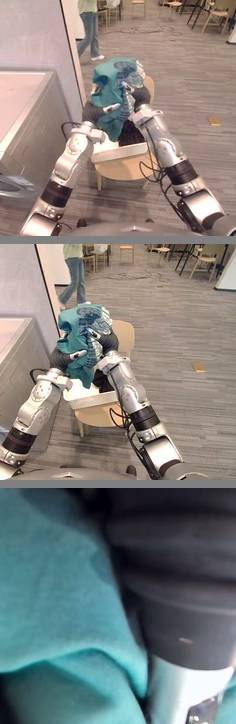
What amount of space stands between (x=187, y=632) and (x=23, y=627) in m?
0.06

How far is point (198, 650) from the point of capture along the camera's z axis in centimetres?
7.3

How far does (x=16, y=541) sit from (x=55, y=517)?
0.02m

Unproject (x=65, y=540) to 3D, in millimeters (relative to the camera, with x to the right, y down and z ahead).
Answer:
(-19, -24, 67)

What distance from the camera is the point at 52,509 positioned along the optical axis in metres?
0.07

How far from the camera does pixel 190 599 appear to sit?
0.07 metres

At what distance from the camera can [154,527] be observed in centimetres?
6.1

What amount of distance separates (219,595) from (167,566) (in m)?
0.02

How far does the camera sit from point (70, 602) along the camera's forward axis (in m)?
0.06

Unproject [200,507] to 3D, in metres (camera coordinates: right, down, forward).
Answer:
(0.023, -0.028, 0.058)

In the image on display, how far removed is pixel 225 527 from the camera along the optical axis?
5.8cm

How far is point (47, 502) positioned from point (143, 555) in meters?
0.04

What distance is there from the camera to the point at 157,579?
0.07 meters

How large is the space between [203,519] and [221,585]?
0.02m

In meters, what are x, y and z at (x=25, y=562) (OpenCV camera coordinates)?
(-0.033, -0.015, 0.065)

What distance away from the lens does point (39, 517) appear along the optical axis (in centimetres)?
6.5

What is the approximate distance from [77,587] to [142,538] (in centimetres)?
2.7

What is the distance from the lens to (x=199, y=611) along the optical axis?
68mm
